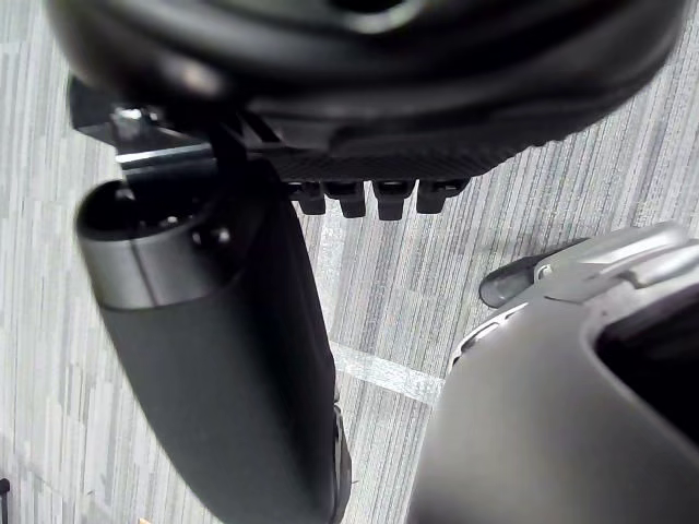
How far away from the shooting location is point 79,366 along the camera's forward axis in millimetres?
1088

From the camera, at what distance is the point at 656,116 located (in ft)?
1.635

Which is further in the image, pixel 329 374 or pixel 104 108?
pixel 329 374

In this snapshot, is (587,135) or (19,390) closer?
(587,135)

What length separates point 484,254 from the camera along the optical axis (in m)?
0.596

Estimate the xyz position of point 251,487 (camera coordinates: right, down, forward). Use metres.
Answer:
(-0.020, 0.040, 0.061)

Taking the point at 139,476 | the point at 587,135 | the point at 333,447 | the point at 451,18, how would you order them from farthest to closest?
the point at 139,476 → the point at 587,135 → the point at 333,447 → the point at 451,18

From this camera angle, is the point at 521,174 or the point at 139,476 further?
the point at 139,476

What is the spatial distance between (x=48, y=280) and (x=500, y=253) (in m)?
1.412

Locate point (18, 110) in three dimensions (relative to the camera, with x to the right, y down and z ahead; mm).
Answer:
(-1202, -551, 1137)

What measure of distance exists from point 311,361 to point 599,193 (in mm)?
623

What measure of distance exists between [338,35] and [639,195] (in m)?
0.647

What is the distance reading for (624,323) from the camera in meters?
0.172

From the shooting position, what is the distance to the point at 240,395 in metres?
0.053

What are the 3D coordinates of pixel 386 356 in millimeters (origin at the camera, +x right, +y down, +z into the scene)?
(57, 185, 683)

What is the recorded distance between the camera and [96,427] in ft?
3.527

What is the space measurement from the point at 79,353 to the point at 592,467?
141.7 cm

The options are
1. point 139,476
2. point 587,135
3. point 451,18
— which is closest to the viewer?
point 451,18

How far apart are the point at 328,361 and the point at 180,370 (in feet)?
0.117

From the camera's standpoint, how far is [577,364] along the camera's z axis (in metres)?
0.128

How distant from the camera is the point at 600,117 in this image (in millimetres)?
61

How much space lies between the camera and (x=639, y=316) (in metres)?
0.178

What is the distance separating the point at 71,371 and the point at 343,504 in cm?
142.7
